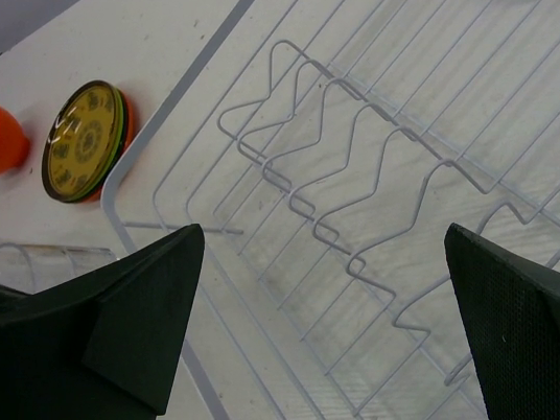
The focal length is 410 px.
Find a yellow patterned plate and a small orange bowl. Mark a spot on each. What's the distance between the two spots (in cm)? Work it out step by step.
Yellow patterned plate: pixel (80, 145), depth ≈ 50.0 cm
Small orange bowl: pixel (6, 143), depth ≈ 56.3 cm
Difference across the image ≈ 14.2 cm
Depth difference = 56.3 - 50.0 = 6.3 cm
Distance = √(difference across the image² + depth difference²) = √(14.2² + 6.3²) = 15.5 cm
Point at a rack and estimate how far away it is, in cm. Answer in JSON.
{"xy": [477, 101], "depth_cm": 29.8}
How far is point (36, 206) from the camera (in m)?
0.553
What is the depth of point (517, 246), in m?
0.260
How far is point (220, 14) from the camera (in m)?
0.471
